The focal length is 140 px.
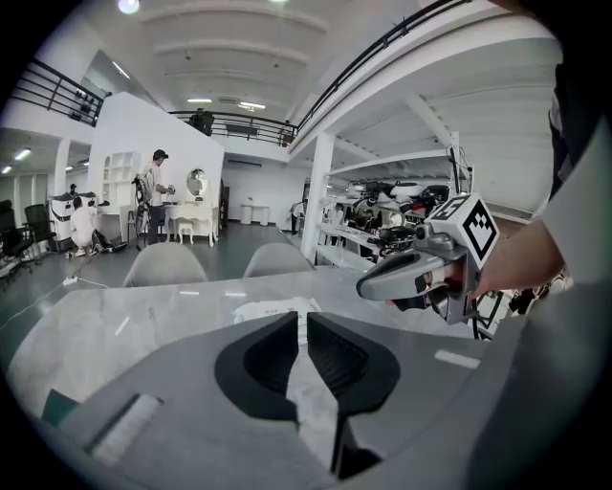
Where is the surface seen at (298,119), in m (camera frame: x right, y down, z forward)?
(-0.269, -5.565, 5.400)

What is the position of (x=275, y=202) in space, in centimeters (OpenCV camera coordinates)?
(-115.7, -155.5, 559.9)

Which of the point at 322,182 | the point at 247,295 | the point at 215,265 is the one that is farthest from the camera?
the point at 322,182

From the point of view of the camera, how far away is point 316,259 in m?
3.090

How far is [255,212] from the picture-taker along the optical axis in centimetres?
547.4

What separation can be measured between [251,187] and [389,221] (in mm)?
4765

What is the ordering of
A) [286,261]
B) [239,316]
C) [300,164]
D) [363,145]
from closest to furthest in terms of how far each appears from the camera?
[239,316], [286,261], [363,145], [300,164]

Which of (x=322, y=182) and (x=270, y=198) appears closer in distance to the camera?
(x=322, y=182)

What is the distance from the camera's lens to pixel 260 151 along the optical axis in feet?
13.103

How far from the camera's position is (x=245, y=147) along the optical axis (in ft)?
12.420

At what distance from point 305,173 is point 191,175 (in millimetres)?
4281

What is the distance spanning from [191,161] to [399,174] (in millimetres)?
3737

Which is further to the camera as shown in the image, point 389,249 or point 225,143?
point 225,143

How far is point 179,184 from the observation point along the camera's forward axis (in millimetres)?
2351

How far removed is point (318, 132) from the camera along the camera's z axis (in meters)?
2.338

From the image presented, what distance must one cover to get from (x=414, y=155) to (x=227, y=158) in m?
5.655

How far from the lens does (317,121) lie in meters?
2.281

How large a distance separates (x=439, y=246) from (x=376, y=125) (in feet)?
9.578

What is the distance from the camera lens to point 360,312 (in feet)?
1.259

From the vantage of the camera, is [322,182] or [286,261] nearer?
[286,261]

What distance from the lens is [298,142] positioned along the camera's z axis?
344.0cm

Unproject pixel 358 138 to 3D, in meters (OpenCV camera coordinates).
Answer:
(1.140, -2.201, 2.591)

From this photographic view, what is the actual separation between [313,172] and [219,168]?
6.572 ft
